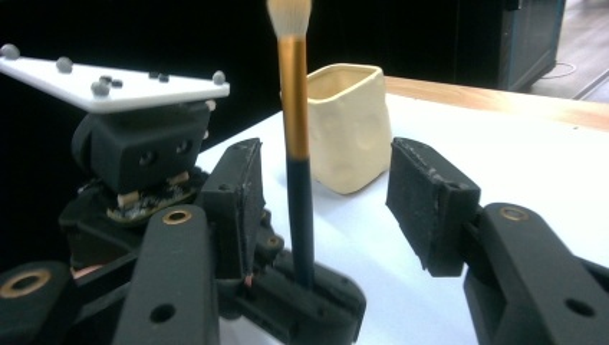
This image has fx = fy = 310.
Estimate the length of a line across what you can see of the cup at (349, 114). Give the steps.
True span ≈ 13.4 cm
Edges: (347, 63), (352, 191)
Span in pixels = √((352 - 347)² + (191 - 63)²) = 128 px
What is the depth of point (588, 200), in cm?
24.5
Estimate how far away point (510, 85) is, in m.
1.52
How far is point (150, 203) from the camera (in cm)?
14.6
